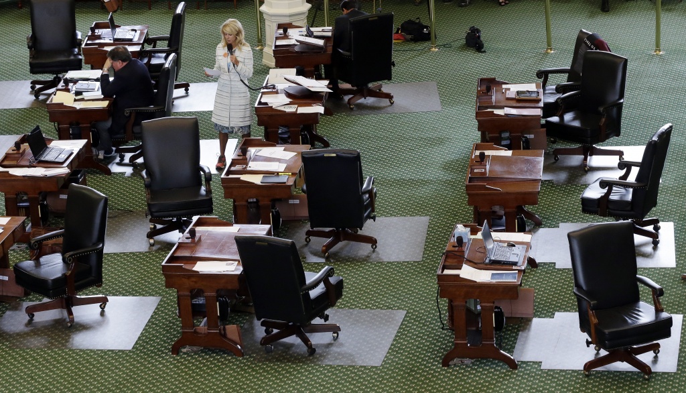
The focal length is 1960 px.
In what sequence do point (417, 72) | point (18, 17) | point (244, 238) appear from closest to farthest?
point (244, 238) → point (417, 72) → point (18, 17)

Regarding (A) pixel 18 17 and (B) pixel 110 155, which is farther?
(A) pixel 18 17

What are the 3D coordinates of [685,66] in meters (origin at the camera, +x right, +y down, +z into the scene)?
(4.33, -1.65, 24.72)

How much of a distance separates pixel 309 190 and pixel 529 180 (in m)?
1.87

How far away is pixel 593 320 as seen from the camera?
44.5 ft

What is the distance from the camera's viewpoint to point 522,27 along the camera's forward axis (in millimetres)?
28281

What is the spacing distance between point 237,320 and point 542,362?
108 inches

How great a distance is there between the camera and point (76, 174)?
63.6 ft

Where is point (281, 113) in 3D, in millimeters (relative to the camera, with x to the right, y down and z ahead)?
(-611, -832, 19516)

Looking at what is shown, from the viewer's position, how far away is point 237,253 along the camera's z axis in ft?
48.5

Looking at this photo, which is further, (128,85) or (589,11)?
(589,11)

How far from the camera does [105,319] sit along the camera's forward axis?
52.2 feet

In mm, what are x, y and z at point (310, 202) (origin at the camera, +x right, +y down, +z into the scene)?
(-280, 49, 16859)

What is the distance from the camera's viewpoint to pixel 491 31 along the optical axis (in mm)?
28062

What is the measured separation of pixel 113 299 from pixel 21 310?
77 cm

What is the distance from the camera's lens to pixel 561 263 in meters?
16.7

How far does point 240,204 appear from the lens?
17.3 meters

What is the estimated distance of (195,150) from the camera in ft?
59.4

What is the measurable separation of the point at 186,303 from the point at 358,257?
3.16 m

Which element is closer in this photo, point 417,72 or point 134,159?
point 134,159

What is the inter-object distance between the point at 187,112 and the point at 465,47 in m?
4.91

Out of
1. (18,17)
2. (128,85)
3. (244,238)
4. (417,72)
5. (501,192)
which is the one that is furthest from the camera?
(18,17)

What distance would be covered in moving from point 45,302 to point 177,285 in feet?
6.57
